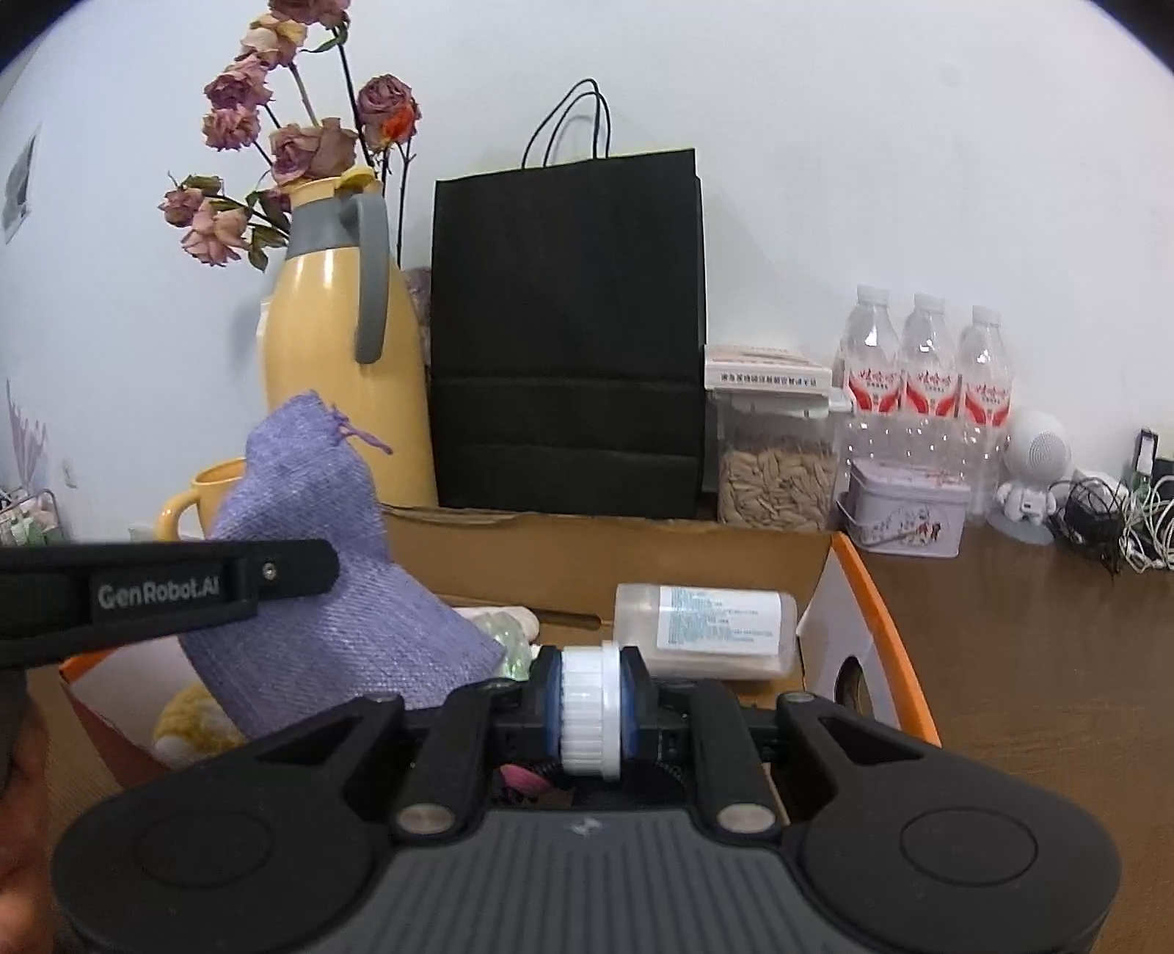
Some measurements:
Please compare the black paper bag and the white ribbed cap and say which is nearer to the camera.
The white ribbed cap is the nearer one.

Before I do anything, I need to know how wide the white label is.
My estimate is 0.028 m.

What's the depth to the tin?
Close to 0.401 m.

Report the depth value at the brown table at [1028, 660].
Estimated at 0.261 m.

